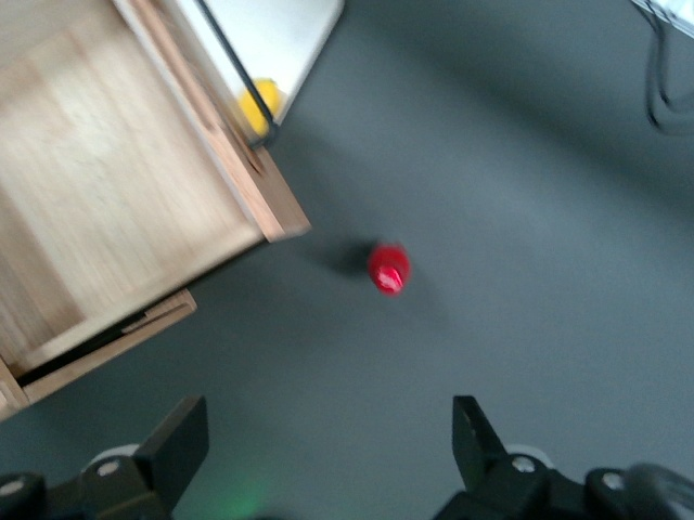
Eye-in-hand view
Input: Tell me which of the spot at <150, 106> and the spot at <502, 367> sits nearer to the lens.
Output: the spot at <150, 106>
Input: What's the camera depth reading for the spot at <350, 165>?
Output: 60.7 centimetres
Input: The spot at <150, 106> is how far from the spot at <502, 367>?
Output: 57.7 centimetres
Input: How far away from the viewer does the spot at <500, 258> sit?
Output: 61.3 centimetres
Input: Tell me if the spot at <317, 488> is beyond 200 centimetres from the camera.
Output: no
